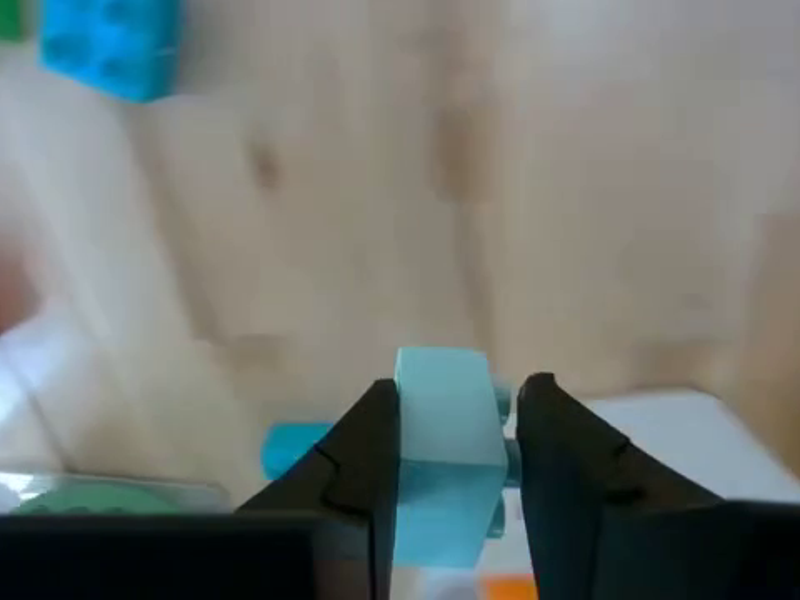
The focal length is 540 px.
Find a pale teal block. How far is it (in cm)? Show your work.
Location: (445, 437)
Edge pixels: (450, 567), (452, 349)
Apparent size = √((452 - 450)² + (567 - 349)²) = 218 px
Actual size ≈ 4.3 cm
Distance from the camera = focal length × actual size / apparent size = 540 × 4.3 / 218 = 10.7 cm
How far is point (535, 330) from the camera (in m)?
0.214
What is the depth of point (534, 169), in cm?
18.5
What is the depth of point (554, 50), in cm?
16.8
